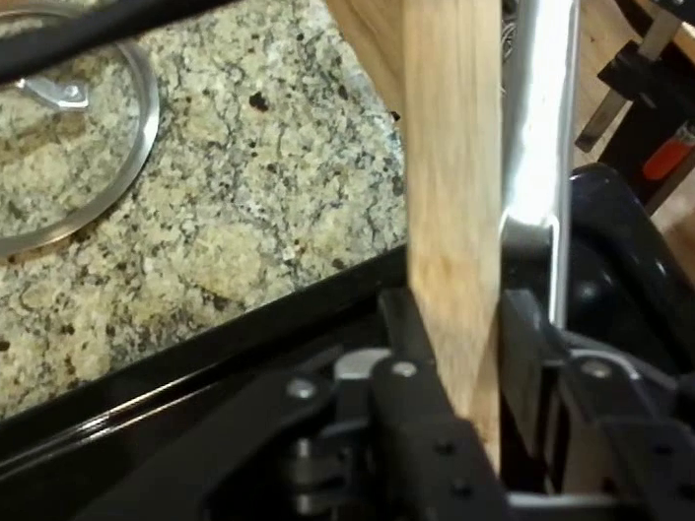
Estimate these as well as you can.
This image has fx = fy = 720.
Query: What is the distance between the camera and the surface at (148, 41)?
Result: ~18.2 inches
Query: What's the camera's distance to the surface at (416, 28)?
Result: ~5.8 inches
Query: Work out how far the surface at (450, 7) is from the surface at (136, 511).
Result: ~4.3 inches
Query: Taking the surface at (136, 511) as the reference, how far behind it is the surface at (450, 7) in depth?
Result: ~2.2 inches
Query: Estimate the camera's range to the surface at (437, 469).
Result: ~3.7 inches
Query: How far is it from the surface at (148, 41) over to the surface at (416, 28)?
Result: ~14.0 inches
